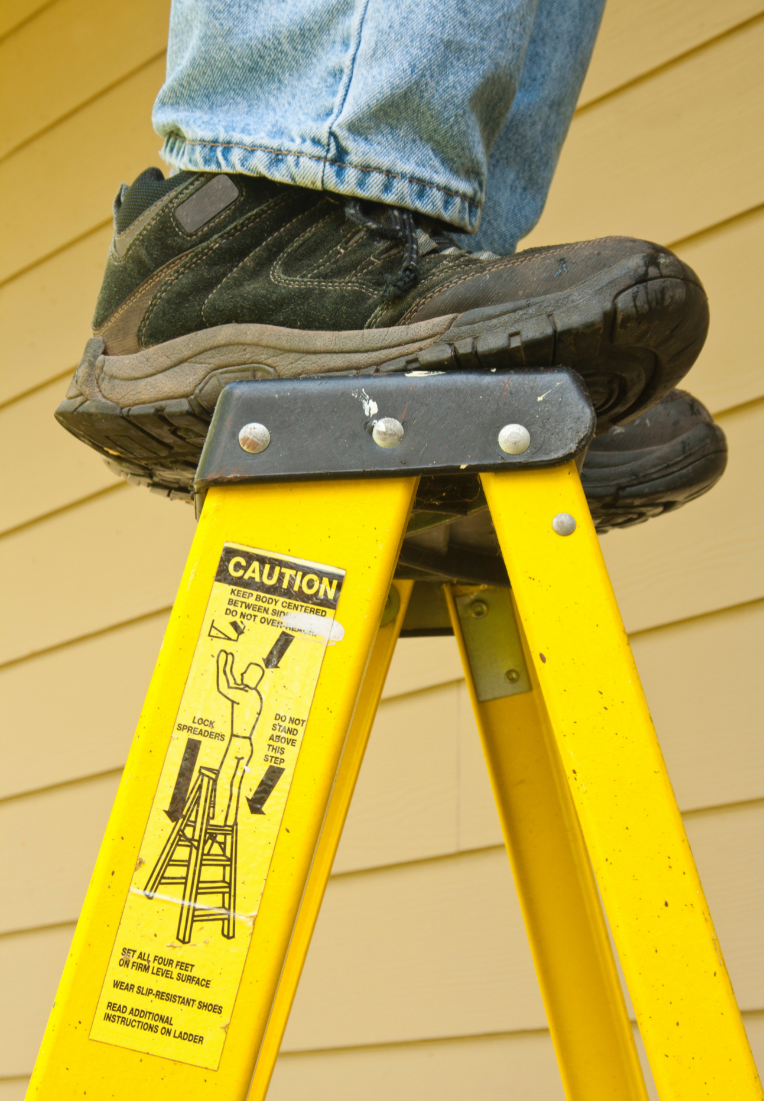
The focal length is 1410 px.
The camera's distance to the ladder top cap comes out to 61.3 centimeters.
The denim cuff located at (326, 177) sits 64.6 centimeters from the camera.
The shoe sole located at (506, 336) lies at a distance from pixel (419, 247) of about 7.7 centimeters.
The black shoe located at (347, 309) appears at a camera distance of 67.2 centimeters.
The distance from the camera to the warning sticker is 57.5 centimeters.
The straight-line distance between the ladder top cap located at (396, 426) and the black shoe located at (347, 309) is 8.7 centimeters.
